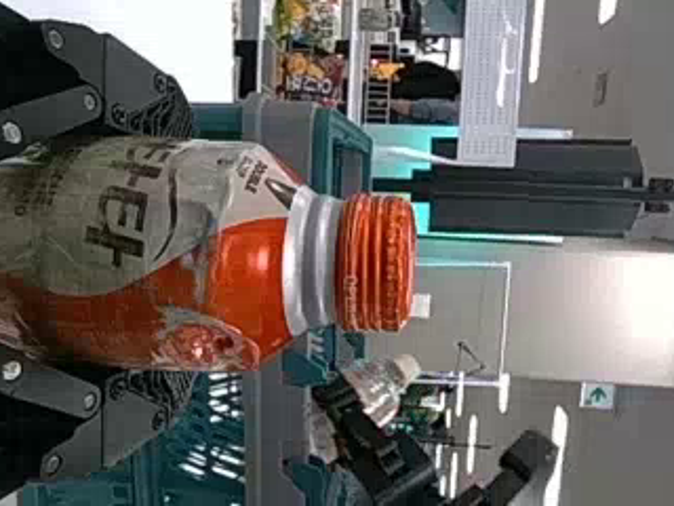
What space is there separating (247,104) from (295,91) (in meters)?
1.304

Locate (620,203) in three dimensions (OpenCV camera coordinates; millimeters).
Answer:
(956, -167, 1467)

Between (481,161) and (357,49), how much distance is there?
21.60 inches

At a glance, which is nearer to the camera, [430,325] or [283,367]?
[283,367]

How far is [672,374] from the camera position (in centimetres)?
219.5

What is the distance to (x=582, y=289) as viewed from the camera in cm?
221.6

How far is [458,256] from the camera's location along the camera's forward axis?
2.313 meters

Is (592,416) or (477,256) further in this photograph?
(592,416)

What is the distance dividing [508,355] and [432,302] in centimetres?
48.6

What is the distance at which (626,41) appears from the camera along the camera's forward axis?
3425 mm

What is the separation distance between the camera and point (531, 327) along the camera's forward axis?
2.287 metres

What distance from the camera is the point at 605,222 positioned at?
4.995ft

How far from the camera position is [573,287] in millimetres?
2221

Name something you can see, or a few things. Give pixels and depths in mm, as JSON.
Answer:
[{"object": "bright orange cap", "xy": [375, 260], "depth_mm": 131}]

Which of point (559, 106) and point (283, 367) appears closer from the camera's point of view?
point (283, 367)

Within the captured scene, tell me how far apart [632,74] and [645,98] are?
32.2cm

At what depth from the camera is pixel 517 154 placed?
5.110 feet

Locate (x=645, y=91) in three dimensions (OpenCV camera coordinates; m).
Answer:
(2.230, -1.167, 3.116)
